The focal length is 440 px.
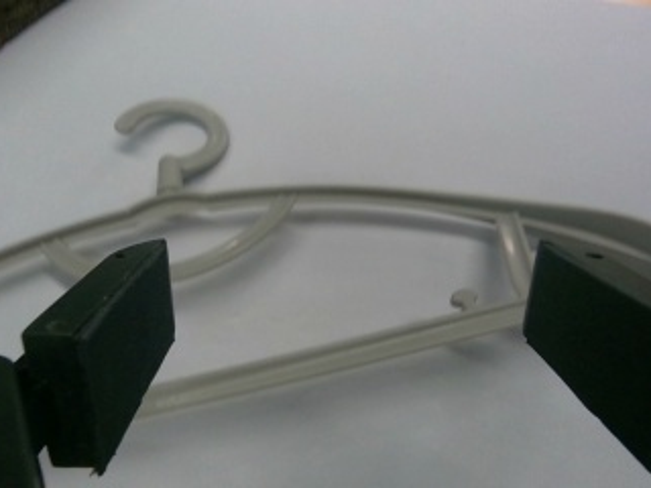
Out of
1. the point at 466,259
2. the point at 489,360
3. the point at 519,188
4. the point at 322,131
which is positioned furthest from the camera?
the point at 322,131

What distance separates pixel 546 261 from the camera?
0.09 meters

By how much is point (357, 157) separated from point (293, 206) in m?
0.05

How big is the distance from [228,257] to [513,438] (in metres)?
0.14

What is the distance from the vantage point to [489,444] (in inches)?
6.65

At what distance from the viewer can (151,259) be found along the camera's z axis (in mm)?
87

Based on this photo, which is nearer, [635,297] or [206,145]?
[635,297]

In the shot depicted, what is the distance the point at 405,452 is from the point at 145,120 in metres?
0.24

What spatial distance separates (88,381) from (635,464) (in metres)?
0.19

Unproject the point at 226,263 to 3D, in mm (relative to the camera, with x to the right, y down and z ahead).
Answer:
(-49, 10, 216)

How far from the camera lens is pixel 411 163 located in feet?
0.81

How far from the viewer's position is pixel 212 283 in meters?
0.21

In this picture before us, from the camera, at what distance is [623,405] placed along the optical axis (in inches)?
2.94

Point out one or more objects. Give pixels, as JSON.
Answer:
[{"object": "hanger", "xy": [365, 192]}]

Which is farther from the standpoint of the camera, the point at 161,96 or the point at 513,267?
the point at 161,96

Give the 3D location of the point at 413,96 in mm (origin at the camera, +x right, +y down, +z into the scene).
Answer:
(55, -92, 278)

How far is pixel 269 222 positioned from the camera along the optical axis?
22.5 centimetres

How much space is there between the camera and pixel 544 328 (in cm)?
9.3
